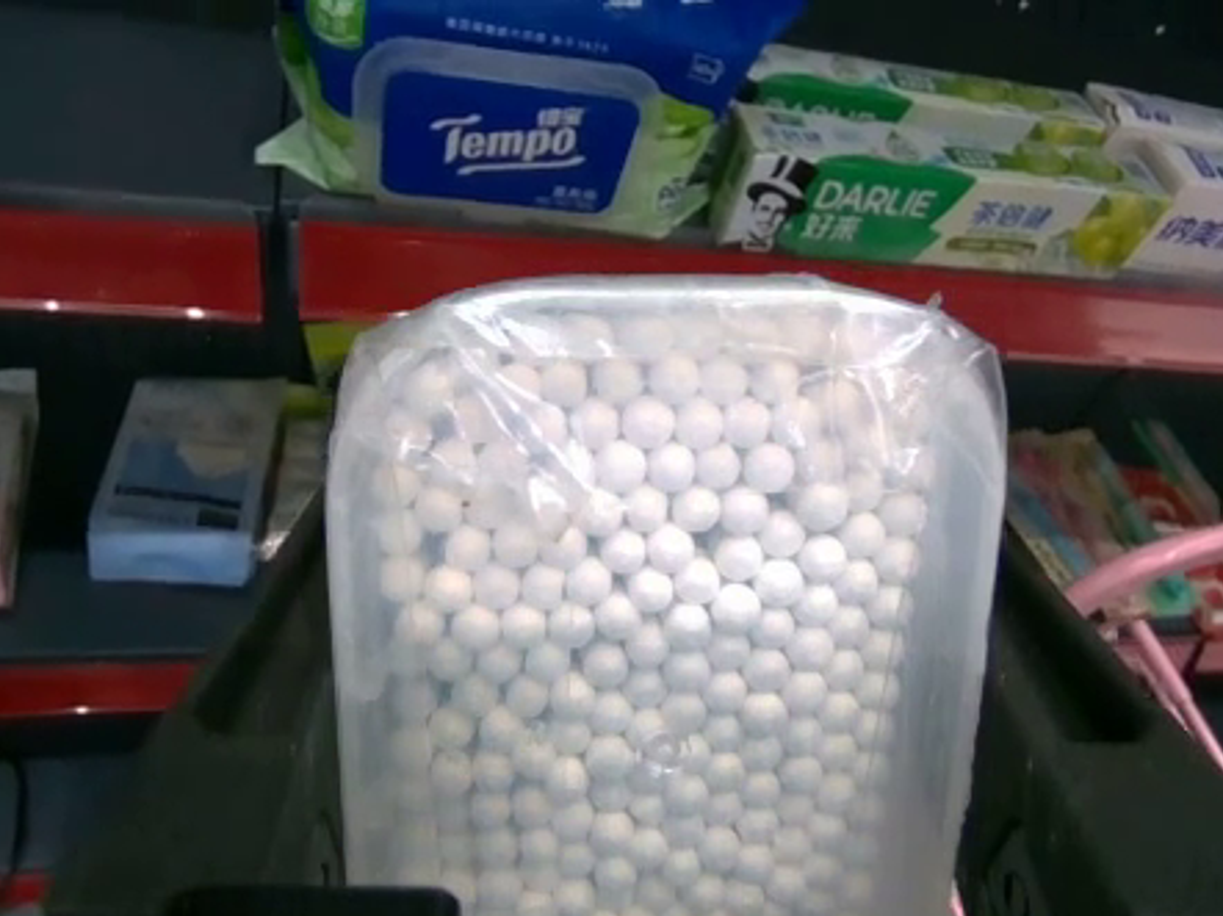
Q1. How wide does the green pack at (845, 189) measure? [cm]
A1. 5.5

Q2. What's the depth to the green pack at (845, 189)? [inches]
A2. 15.7

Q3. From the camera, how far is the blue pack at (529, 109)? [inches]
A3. 13.3

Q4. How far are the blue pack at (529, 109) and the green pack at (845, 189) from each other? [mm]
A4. 149

